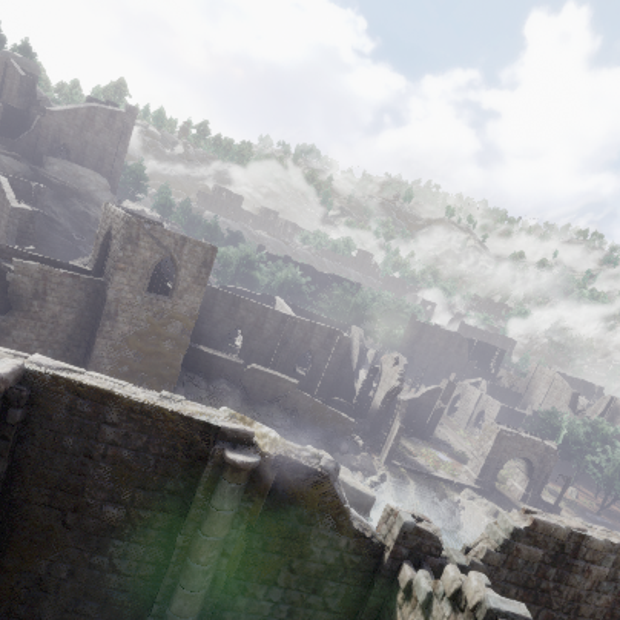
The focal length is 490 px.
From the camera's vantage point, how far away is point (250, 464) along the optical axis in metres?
9.76

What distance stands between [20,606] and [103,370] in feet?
78.2

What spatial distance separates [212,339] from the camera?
4826cm

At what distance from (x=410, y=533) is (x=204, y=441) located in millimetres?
5284

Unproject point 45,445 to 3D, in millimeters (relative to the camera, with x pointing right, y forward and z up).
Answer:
(-5247, 9927, -2790)

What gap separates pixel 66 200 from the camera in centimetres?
6262

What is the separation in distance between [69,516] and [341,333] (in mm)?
41499

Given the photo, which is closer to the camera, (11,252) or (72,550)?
(72,550)

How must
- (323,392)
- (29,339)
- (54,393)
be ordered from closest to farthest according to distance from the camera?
(54,393) → (29,339) → (323,392)

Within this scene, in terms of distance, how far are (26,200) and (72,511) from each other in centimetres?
5213

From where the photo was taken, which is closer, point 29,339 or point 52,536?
point 52,536

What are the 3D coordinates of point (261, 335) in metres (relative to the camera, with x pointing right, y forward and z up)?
(-4.61, 49.16, -2.90)

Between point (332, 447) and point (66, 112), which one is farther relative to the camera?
point (66, 112)

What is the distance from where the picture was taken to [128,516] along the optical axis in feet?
33.8

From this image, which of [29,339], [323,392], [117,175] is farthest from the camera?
[117,175]

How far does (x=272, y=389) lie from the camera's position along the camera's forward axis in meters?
40.5

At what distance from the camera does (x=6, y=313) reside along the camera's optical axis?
3051 centimetres

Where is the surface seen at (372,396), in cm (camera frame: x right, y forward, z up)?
(634, 4817, -897)

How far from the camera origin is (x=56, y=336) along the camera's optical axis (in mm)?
32244

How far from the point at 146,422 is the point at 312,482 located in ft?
12.4

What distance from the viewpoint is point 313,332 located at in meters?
50.2

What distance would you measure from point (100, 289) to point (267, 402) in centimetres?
1521

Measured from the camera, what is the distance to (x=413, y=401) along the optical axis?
53891 mm
